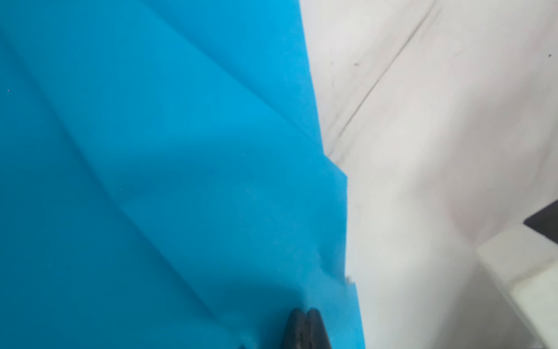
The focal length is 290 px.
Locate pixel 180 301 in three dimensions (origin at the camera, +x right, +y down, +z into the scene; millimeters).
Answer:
(-27, 32, 84)

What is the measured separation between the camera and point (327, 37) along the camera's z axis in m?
0.09

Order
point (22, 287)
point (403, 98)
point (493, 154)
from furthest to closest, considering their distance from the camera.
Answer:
1. point (493, 154)
2. point (403, 98)
3. point (22, 287)

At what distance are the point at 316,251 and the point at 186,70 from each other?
64 millimetres

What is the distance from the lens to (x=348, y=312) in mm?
104

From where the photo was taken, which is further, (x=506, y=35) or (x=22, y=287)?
(x=506, y=35)

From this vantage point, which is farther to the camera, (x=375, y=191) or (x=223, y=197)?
(x=375, y=191)

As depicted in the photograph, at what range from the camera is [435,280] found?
0.397 feet

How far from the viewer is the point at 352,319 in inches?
4.16

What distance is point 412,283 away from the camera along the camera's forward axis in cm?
11.6

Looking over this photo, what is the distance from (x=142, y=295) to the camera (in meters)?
0.08

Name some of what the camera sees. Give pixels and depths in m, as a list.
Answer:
- paper [118, 134]: 0.072 m

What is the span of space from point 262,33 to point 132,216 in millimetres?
57

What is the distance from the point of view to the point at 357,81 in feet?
0.31

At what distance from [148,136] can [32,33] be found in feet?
0.10

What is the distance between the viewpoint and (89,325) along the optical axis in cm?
7.7

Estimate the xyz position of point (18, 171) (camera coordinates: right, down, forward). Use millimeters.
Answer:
(-55, -1, 68)

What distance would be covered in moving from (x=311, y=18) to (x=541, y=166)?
146mm
